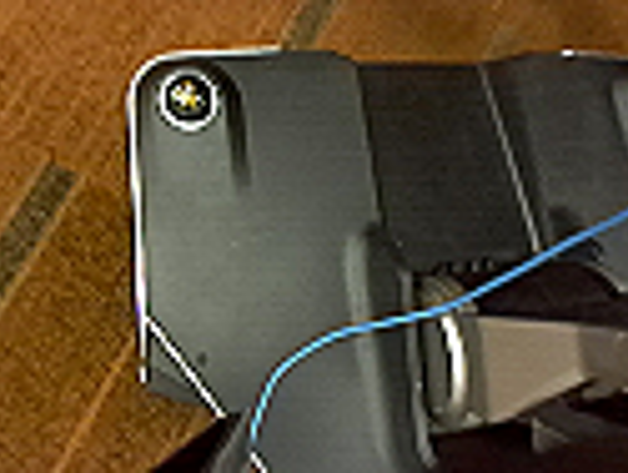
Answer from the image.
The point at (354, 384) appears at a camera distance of 39.6 cm.
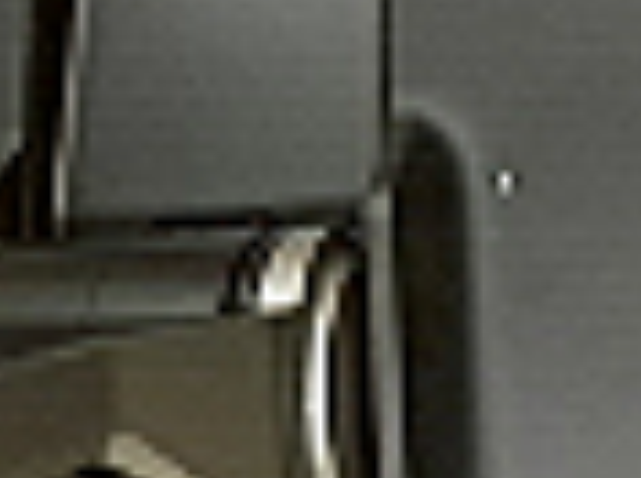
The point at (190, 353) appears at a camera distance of 31.0 cm.
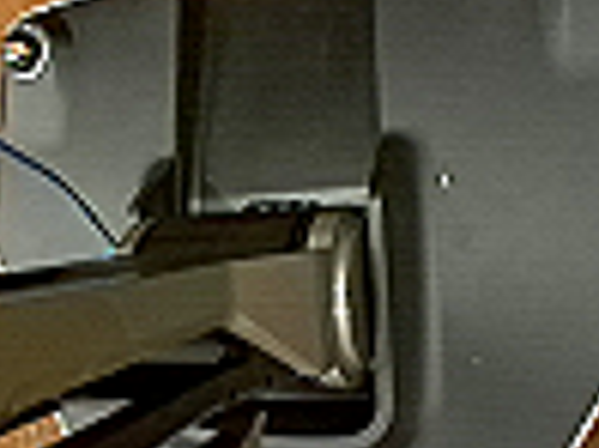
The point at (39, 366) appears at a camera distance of 17.2 cm.
